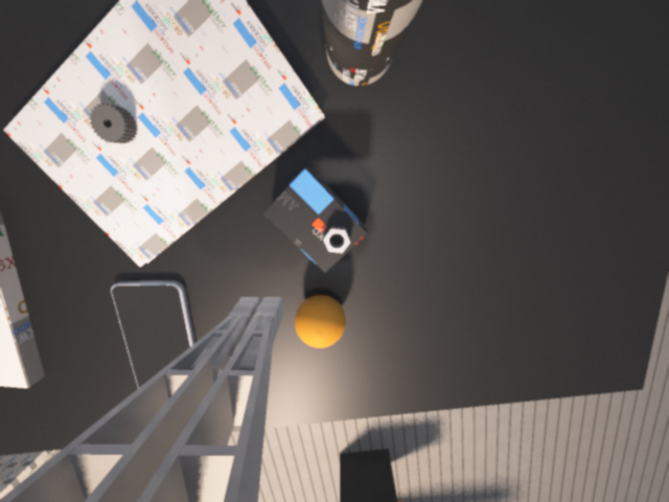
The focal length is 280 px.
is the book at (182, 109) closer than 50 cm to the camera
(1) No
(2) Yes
2
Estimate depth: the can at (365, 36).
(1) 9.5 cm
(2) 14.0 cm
2
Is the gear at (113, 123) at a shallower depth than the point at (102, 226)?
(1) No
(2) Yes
2
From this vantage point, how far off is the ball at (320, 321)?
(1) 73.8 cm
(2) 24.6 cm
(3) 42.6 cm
2
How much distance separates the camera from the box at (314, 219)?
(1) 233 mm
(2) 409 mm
1
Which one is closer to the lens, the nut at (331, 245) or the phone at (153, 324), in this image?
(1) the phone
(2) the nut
2
